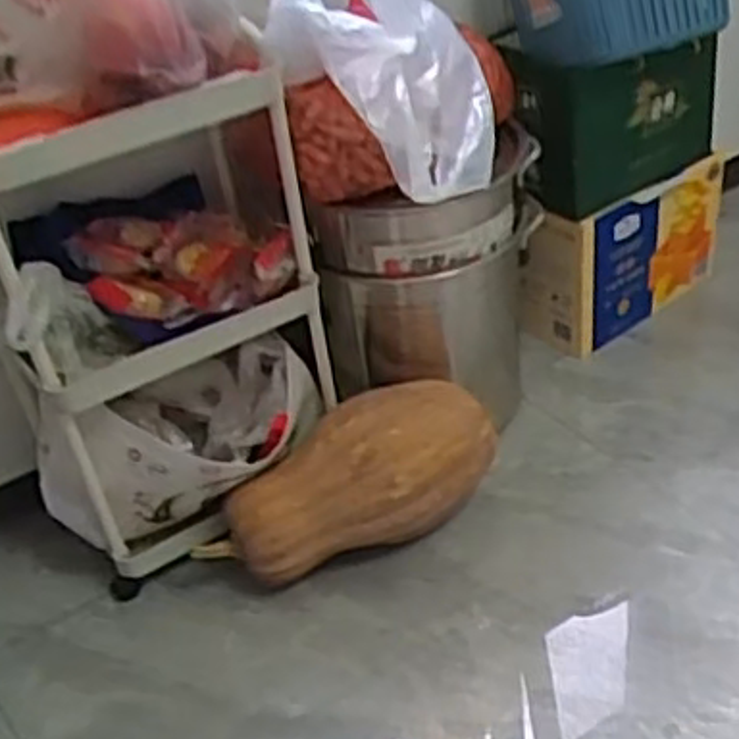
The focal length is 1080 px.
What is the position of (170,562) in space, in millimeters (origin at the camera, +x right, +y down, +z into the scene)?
(-230, 228, 1287)

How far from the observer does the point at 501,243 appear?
1.295 metres

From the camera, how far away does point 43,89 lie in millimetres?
1055

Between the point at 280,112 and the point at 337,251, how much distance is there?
0.207 m

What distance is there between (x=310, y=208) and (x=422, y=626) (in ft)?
1.571

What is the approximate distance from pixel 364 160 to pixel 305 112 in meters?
0.075

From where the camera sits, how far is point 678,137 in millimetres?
1465

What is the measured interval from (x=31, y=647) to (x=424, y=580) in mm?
449

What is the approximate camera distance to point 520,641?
117.6cm

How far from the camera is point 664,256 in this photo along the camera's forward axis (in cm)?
159.2

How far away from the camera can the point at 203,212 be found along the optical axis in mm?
1282

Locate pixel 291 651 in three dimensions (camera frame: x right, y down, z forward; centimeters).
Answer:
(-8.8, 31.7, 120.6)

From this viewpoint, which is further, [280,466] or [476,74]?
[280,466]

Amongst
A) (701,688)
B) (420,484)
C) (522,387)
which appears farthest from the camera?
(522,387)

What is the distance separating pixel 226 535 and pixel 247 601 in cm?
8.8

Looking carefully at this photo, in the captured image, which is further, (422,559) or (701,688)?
(422,559)

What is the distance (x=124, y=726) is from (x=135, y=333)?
41.6cm

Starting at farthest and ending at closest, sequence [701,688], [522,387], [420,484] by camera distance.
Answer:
[522,387]
[420,484]
[701,688]

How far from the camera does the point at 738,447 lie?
4.517ft

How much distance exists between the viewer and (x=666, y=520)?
129.4cm

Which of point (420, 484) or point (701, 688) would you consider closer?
point (701, 688)

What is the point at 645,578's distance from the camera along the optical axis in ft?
4.019

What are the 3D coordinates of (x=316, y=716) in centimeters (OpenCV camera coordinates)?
(-5.7, 36.8, 112.8)
